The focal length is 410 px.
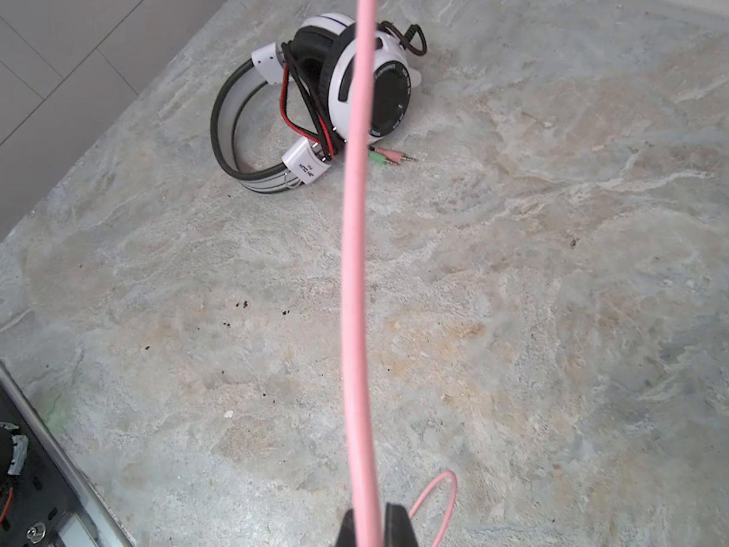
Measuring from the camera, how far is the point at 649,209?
360 mm

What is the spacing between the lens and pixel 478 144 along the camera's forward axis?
431 mm

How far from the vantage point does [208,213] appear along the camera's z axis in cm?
48.4

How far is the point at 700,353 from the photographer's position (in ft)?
1.003

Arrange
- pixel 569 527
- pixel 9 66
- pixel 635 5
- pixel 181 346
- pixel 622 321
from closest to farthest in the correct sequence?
pixel 569 527, pixel 622 321, pixel 181 346, pixel 635 5, pixel 9 66

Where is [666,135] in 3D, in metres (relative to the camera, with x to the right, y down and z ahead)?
(0.285, -0.121, 0.385)

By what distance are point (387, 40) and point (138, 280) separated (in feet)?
1.167

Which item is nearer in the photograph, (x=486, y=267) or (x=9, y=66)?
(x=486, y=267)

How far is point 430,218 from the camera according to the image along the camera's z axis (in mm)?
410

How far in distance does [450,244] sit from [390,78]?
0.518ft

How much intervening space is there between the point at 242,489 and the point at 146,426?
0.119m

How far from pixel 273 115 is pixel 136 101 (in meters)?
0.224

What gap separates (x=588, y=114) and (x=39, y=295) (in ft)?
2.096

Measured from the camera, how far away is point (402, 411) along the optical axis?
343mm

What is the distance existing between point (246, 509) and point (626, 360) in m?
0.333

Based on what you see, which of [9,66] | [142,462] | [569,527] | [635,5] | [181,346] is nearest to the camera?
[569,527]

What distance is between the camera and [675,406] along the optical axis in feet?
0.971

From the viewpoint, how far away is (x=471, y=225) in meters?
0.397

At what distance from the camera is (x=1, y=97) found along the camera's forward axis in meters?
0.543

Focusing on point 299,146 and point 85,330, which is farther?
point 85,330

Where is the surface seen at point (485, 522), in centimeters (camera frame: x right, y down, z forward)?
(9.1, 17.6, 29.7)

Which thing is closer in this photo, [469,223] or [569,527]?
[569,527]

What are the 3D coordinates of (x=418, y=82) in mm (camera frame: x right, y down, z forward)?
(59, -193, 457)
